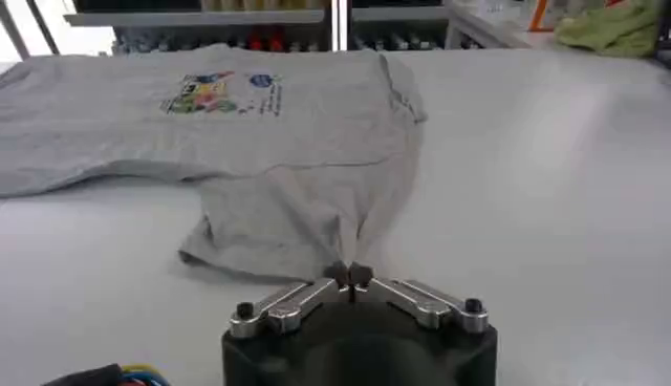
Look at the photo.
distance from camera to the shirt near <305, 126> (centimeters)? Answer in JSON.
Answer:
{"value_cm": 38.5}
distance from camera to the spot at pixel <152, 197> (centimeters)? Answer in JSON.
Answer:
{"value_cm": 29.0}
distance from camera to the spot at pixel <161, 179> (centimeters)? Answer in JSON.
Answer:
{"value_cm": 30.9}
